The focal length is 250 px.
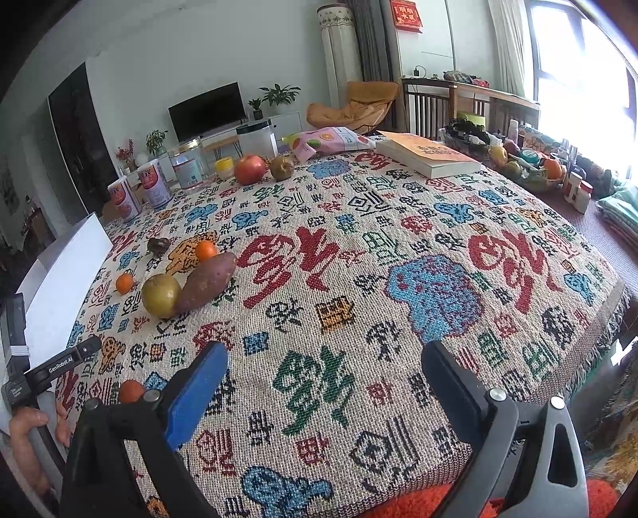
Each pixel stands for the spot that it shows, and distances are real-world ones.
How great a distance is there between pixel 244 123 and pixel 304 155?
2561mm

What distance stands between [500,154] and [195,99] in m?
2.986

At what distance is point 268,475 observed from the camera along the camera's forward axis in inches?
4.82

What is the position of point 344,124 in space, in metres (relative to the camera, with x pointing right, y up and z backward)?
(0.171, 1.186, -1.679)

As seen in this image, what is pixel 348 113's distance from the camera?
1930 millimetres

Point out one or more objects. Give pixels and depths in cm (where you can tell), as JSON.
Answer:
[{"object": "book", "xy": [428, 154], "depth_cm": 39.8}, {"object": "pear", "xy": [160, 296], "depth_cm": 21.5}, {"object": "snack bag", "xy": [331, 142], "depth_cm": 50.8}, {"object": "fruit basket", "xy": [526, 167]}]

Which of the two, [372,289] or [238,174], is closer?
[372,289]

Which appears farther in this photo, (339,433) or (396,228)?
(396,228)

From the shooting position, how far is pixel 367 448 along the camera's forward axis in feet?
0.430

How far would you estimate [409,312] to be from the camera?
20.4 centimetres

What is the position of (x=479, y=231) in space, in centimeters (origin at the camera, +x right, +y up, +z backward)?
(20.3, 5.5, -26.9)

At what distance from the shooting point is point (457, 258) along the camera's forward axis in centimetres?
24.0

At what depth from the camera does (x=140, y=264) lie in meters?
0.336

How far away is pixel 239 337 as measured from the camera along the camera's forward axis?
0.210 meters

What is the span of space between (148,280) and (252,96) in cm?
294.0

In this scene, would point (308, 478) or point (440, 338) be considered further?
point (440, 338)

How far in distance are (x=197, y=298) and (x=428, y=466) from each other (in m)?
0.250

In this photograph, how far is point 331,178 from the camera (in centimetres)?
42.9
